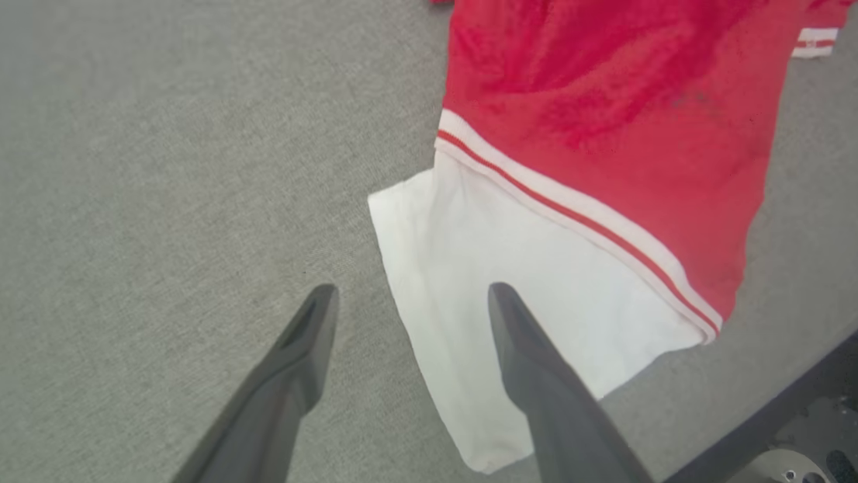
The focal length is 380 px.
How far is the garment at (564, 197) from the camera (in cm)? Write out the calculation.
Physical size ~ 15.3 cm
Edge pixels: (436, 148), (743, 267)
Size in the image = sqrt((743 - 436)**2 + (267 - 148)**2) = 329 px
Depth = focal length * physical size / size in the image = 380 * 15.3 / 329 = 17.7 cm
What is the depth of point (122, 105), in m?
0.209
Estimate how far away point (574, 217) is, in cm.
17.5
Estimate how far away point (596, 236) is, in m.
0.174
